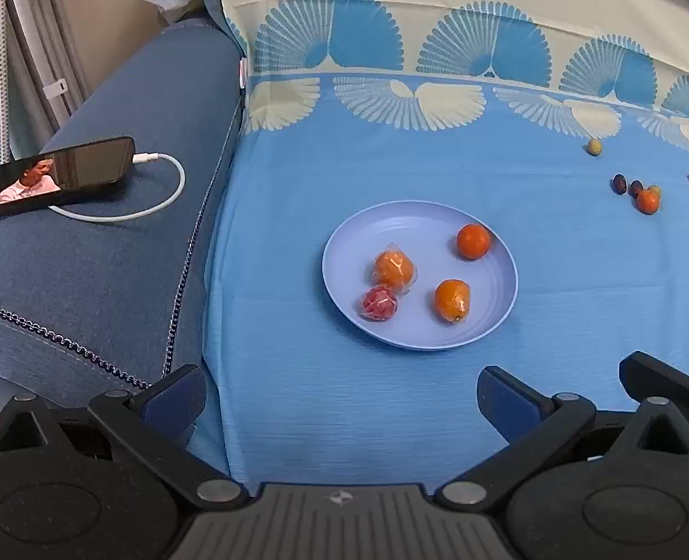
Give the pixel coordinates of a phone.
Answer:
[51, 177]

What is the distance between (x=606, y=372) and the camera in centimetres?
35.4

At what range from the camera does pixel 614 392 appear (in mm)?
338

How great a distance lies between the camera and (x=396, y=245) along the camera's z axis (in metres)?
0.466

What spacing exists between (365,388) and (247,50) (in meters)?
0.609

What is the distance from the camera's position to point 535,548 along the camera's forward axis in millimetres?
45

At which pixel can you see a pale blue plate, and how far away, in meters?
(497, 309), 0.399 meters

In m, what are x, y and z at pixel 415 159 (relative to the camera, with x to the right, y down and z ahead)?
(0.105, -0.176, 0.592)

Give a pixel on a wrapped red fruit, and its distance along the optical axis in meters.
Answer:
(379,303), 0.392 meters

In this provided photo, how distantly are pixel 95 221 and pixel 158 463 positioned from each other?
28.6 centimetres

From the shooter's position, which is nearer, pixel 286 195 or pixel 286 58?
pixel 286 195

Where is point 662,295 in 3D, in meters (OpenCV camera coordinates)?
(0.393, 0.023, 0.408)

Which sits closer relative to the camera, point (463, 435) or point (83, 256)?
point (83, 256)

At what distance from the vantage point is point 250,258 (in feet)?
1.508

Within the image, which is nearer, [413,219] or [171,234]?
[171,234]

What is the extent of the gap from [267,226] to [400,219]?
160 millimetres

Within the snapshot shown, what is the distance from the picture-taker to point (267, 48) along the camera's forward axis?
650mm

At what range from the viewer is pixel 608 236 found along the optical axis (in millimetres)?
479

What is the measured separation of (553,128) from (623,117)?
22.4 centimetres

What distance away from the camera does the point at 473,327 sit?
39.2 cm
